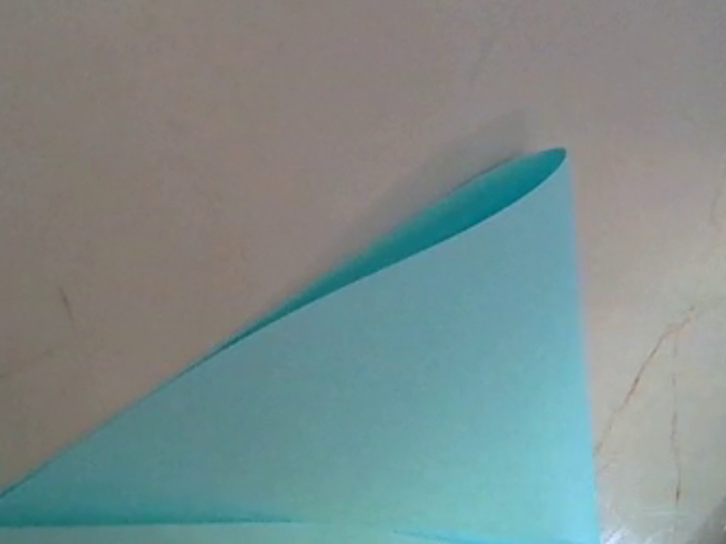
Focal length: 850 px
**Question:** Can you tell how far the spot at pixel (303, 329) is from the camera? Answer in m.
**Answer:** Around 0.079 meters.

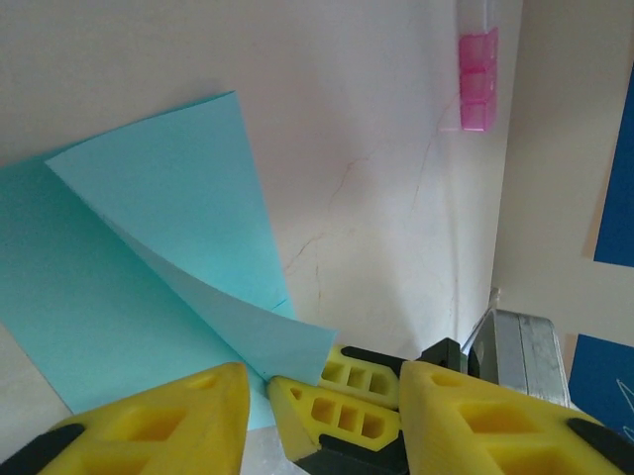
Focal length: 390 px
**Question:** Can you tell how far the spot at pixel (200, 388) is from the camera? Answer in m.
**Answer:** Around 0.077 meters.

